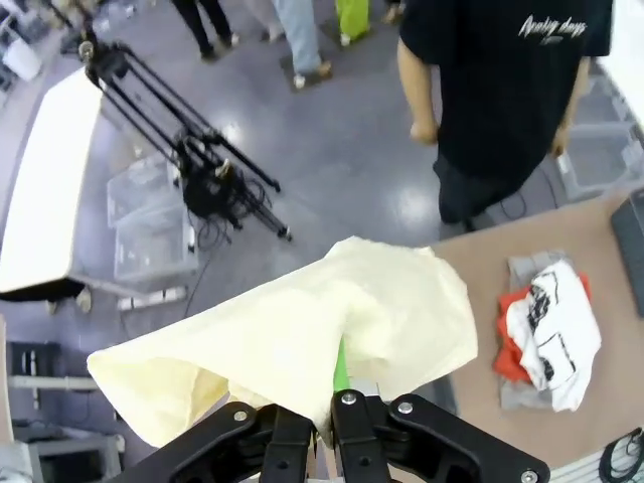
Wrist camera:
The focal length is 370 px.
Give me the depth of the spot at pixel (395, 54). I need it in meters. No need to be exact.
2.1 m
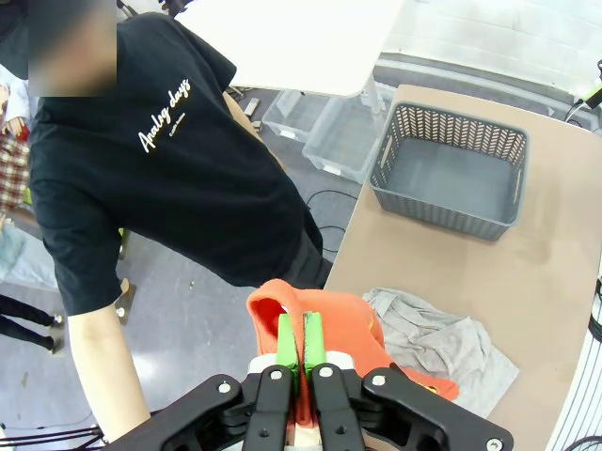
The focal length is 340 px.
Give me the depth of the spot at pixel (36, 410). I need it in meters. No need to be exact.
2.0 m
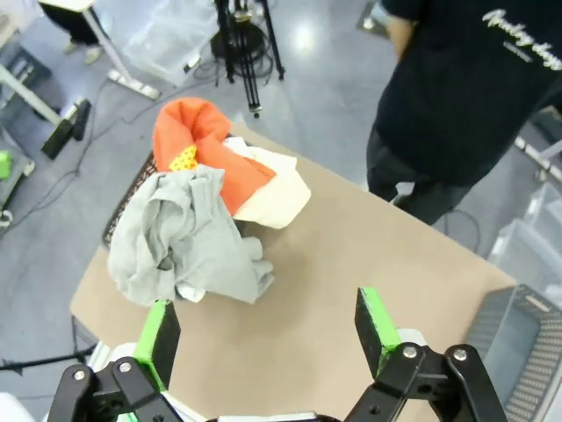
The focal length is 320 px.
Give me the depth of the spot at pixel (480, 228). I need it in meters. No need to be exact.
1.5 m
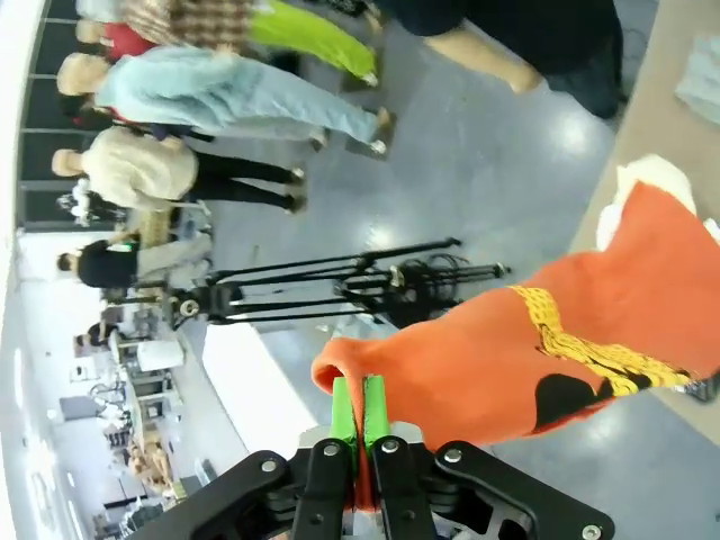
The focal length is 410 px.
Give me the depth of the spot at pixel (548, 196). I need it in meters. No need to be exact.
1.6 m
